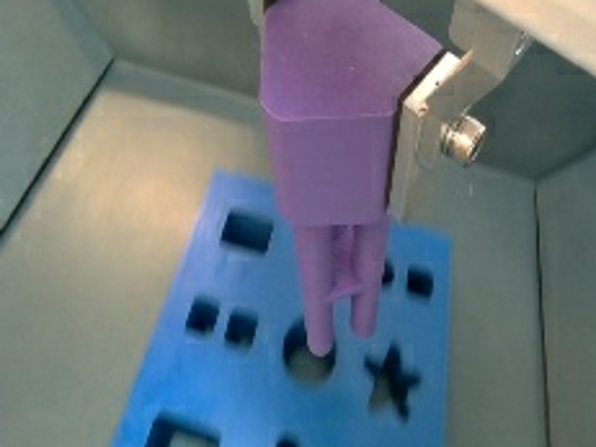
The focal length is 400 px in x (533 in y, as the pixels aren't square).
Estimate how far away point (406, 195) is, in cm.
12.5
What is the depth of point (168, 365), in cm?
30.3
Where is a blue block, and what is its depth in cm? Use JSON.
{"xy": [230, 437], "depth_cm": 28.4}
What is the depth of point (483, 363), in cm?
37.0
